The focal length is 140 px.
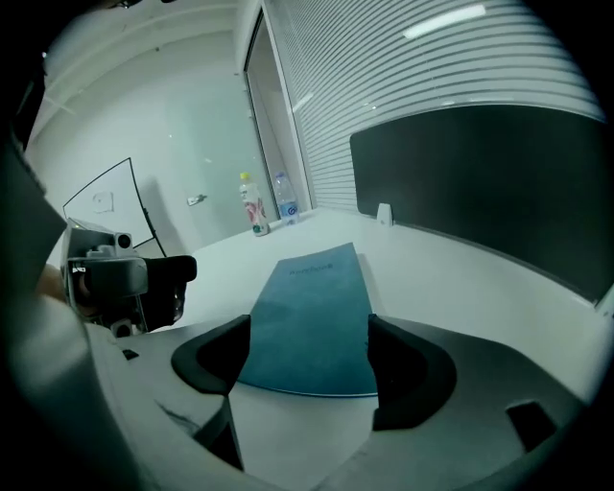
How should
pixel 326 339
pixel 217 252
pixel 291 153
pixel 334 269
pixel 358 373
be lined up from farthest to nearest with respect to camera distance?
pixel 291 153 > pixel 217 252 > pixel 334 269 > pixel 326 339 > pixel 358 373

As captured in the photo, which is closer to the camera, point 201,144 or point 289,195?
point 289,195

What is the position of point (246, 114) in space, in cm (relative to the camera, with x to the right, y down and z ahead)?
(-64.8, -134.7, 115.9)

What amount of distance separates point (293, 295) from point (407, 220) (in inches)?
11.84

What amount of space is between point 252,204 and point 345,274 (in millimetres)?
373

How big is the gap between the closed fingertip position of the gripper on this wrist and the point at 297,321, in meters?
0.047

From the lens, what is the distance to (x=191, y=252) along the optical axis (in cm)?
146.2

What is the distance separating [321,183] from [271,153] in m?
1.216

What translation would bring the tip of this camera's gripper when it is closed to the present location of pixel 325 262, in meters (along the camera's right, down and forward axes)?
(0.035, -0.023, 0.119)

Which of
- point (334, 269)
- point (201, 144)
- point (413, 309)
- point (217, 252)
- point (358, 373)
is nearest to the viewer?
point (358, 373)

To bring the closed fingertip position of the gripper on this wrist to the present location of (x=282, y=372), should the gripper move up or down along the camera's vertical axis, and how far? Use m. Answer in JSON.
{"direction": "down", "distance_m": 0.055}

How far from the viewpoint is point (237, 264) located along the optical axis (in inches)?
13.08

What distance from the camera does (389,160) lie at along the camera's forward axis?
10.99 inches

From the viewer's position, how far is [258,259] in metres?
0.332

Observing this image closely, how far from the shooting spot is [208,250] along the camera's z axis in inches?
18.58

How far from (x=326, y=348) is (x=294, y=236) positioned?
334mm

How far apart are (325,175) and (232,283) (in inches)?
21.69

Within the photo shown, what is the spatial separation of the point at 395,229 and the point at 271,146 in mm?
1699

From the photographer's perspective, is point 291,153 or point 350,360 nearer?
point 350,360

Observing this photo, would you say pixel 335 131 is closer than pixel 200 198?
Yes

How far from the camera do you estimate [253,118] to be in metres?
1.199

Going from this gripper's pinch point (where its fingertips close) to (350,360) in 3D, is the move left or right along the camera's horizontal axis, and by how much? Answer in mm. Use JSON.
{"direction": "right", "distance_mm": 40}

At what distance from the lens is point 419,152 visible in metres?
0.212

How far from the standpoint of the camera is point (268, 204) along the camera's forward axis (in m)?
1.563

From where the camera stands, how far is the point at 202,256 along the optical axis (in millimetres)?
433

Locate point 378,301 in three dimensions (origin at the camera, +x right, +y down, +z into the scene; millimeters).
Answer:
(87, 73, 163)

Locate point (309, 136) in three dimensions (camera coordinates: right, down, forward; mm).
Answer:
(6, -495, 588)
